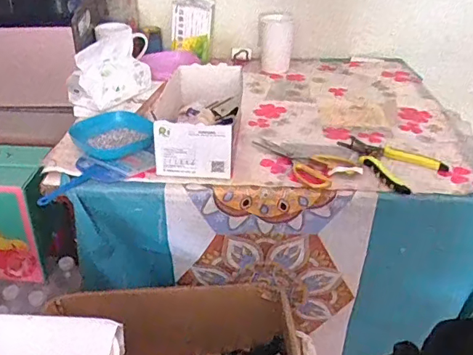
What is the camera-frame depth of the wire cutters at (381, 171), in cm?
81.1
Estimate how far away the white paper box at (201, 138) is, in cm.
87.5
